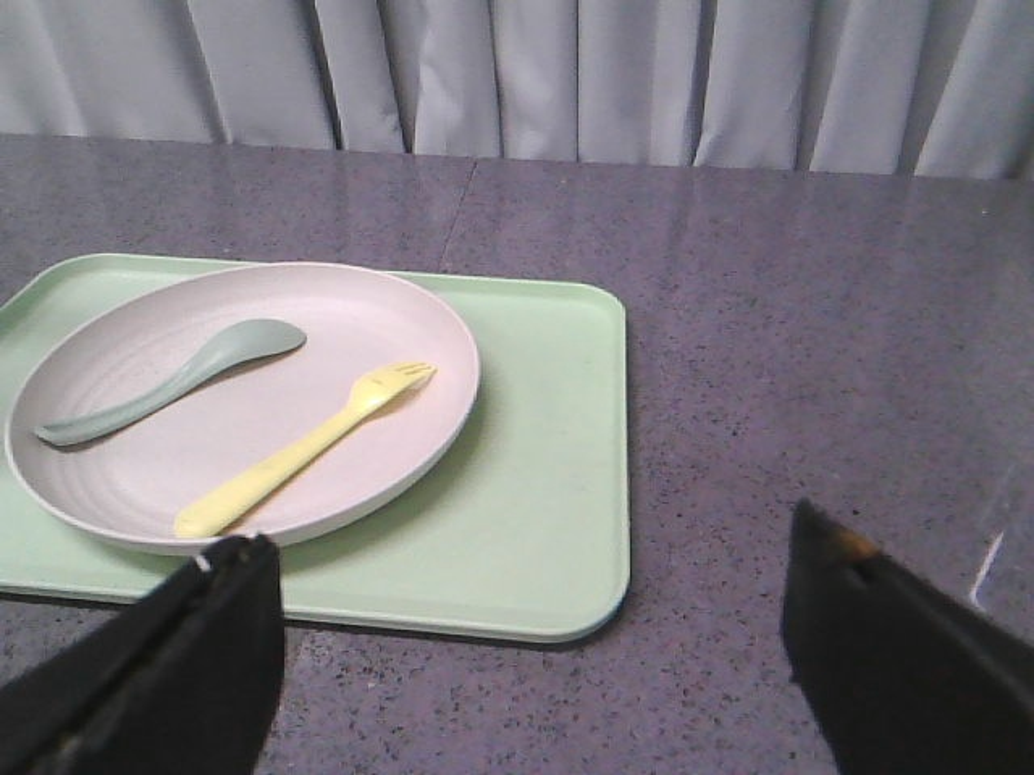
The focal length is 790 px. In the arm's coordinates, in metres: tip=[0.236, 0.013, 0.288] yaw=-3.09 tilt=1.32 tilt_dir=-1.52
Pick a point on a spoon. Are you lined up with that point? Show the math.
Spoon: pixel (249, 339)
Going straight down, the gripper lands: below the picture
Error right in the picture ~ -0.156 m
Error up in the picture ~ 0.300 m
Picture right, in the arm's axes = (cos(yaw), sin(yaw)) = (cos(-3.09), sin(-3.09)) = (-0.999, -0.052)
Picture up, in the arm's axes = (-sin(yaw), cos(yaw)) = (0.052, -0.999)
Move = error right * picture right + error up * picture up = -0.156 * (-0.999, -0.052) + 0.300 * (0.052, -0.999) = (0.171, -0.292) m
New position = tip + move = (0.236, 0.013) + (0.171, -0.292) = (0.407, -0.279) m
Distance to move = sqrt(0.171**2 + (-0.292)**2) = 0.338 m
Lined up (within 0.02 m)? 0.338 >= 0.02, so no
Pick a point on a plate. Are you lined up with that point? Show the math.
Plate: pixel (120, 488)
Going straight down, the gripper lands: below the picture
Error right in the picture ~ -0.191 m
Error up in the picture ~ 0.198 m
Picture right, in the arm's axes = (cos(yaw), sin(yaw)) = (cos(-3.09), sin(-3.09)) = (-0.999, -0.052)
Picture up, in the arm's axes = (-sin(yaw), cos(yaw)) = (0.052, -0.999)
Move = error right * picture right + error up * picture up = -0.191 * (-0.999, -0.052) + 0.198 * (0.052, -0.999) = (0.201, -0.188) m
New position = tip + move = (0.236, 0.013) + (0.201, -0.188) = (0.437, -0.175) m
Distance to move = sqrt(0.201**2 + (-0.188)**2) = 0.275 m
Lined up (within 0.02 m)? 0.275 >= 0.02, so no
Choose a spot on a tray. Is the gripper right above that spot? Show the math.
Tray: pixel (504, 544)
Going straight down, the gripper lands: below the picture
Error right in the picture ~ -0.011 m
Error up in the picture ~ 0.167 m
Picture right, in the arm's axes = (cos(yaw), sin(yaw)) = (cos(-3.09), sin(-3.09)) = (-0.999, -0.052)
Picture up, in the arm's axes = (-sin(yaw), cos(yaw)) = (0.052, -0.999)
Move = error right * picture right + error up * picture up = -0.011 * (-0.999, -0.052) + 0.167 * (0.052, -0.999) = (0.020, -0.166) m
New position = tip + move = (0.236, 0.013) + (0.020, -0.166) = (0.256, -0.153) m
Distance to move = sqrt(0.020**2 + (-0.166)**2) = 0.167 m
Lined up (within 0.02 m)? 0.167 >= 0.02, so no
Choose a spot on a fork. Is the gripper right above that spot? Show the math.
Fork: pixel (217, 509)
Going straight down, the gripper lands: below the picture
Error right in the picture ~ -0.144 m
Error up in the picture ~ 0.186 m
Picture right, in the arm's axes = (cos(yaw), sin(yaw)) = (cos(-3.09), sin(-3.09)) = (-0.999, -0.052)
Picture up, in the arm's axes = (-sin(yaw), cos(yaw)) = (0.052, -0.999)
Move = error right * picture right + error up * picture up = -0.144 * (-0.999, -0.052) + 0.186 * (0.052, -0.999) = (0.154, -0.178) m
New position = tip + move = (0.236, 0.013) + (0.154, -0.178) = (0.390, -0.165) m
Distance to move = sqrt(0.154**2 + (-0.178)**2) = 0.235 m
Lined up (within 0.02 m)? 0.235 >= 0.02, so no
